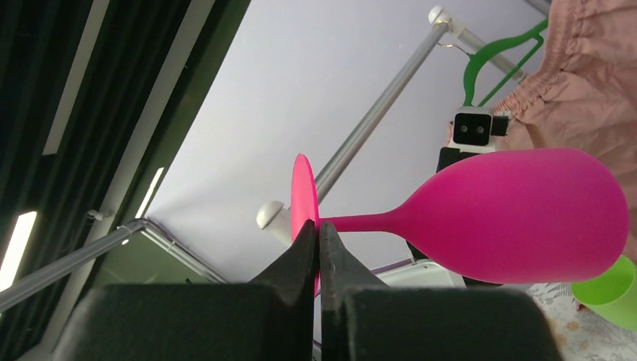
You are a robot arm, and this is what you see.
**Question:** Tell me the distance between the surface at 440,94 and the surface at 282,281. Answer in millimetres.
**Answer:** 721 millimeters

**Question:** The surface at 85,283 and the surface at 282,281: which is further from the camera?
**Answer:** the surface at 85,283

**Question:** Give me the depth of the surface at 282,210. Answer in millimetres.
**Answer:** 299 millimeters

